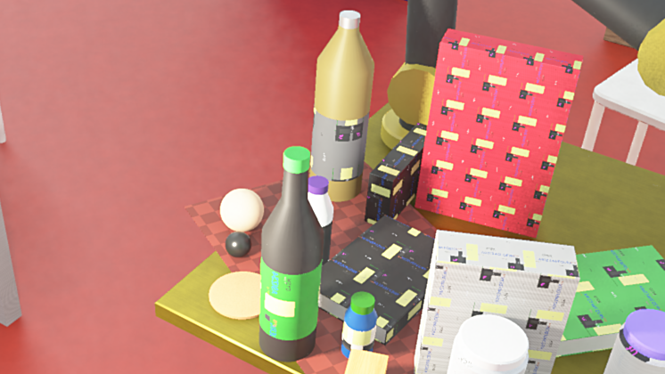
The straight-line distance between the box @ (496, 289) and the book @ (381, 272) is 0.28 m.
Out of the point at (532, 176) and the box @ (496, 289), closest to the camera is the box @ (496, 289).
A straight line from the jar @ (484, 371) to the point at (532, 176) would be 0.45 m long.
The photo places the book @ (381, 272) at a depth of 1.25 m.
From the look of it, the jar @ (484, 371) is 0.97 m from the camera.
The depth of the point at (10, 369) is 1.92 m.
The extra depth of the point at (103, 236) over the point at (384, 361) is 1.23 m.
Relative to the camera, the point at (399, 320) sits at a depth of 1.18 m.
